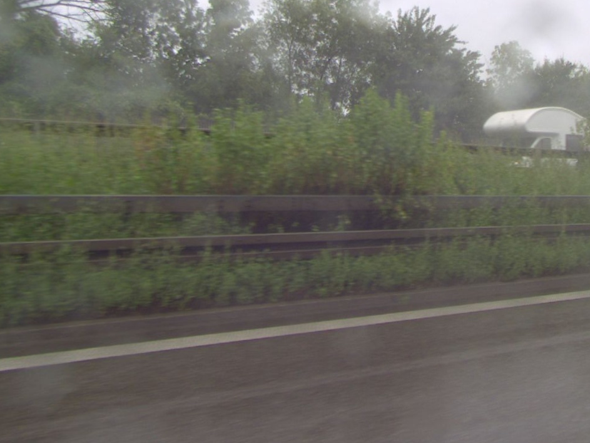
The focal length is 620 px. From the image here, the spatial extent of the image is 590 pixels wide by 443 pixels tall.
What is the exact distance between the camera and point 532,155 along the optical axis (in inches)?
426

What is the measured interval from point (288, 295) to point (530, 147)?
6.73 m

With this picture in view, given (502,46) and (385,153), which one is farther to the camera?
(502,46)

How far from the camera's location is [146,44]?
31.9 meters

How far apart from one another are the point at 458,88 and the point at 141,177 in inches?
1179

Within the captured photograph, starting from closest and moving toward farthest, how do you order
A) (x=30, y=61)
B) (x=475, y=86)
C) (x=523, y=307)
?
(x=523, y=307)
(x=30, y=61)
(x=475, y=86)

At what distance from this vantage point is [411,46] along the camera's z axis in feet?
114

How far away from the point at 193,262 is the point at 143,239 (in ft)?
1.87

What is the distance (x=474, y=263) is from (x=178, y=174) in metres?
4.05

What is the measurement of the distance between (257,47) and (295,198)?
89.1ft

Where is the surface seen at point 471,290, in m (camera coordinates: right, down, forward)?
(2.30, 0.86, 7.94)

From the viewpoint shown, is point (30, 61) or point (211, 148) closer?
point (211, 148)

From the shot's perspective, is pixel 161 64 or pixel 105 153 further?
pixel 161 64

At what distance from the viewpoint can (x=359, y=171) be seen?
7554 millimetres

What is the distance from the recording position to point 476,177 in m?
9.72

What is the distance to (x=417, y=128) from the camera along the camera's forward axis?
7816 mm

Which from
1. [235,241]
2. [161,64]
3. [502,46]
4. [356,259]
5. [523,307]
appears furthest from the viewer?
[502,46]

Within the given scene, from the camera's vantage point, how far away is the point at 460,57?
112 feet

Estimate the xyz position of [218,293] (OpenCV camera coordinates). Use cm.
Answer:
(-79, 72, 669)

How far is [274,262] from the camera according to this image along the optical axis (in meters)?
7.14

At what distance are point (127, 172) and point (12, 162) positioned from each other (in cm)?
116

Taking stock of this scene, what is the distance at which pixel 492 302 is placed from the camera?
8.29 m

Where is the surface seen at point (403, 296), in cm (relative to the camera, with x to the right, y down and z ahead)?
(131, 87, 743)
